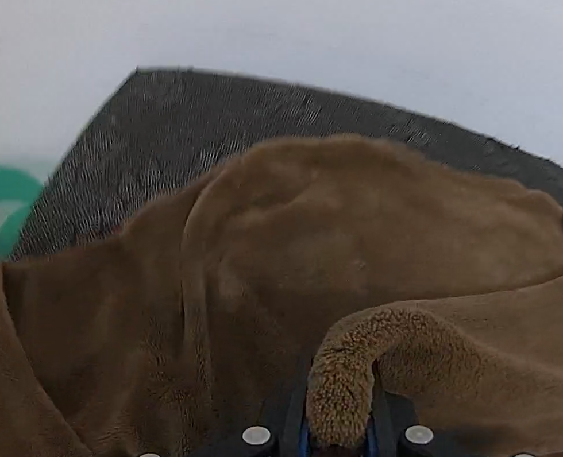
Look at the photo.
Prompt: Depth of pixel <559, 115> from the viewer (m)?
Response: 0.427 metres or so.

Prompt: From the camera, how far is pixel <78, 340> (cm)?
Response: I'd estimate 13.9 centimetres.

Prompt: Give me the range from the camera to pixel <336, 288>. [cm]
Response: Somewhere near 19.2 centimetres.

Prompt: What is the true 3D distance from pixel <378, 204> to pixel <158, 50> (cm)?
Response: Around 33.9 centimetres.

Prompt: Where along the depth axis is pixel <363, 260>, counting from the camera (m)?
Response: 0.210 metres.

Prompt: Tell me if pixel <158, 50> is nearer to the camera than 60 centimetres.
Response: Yes.

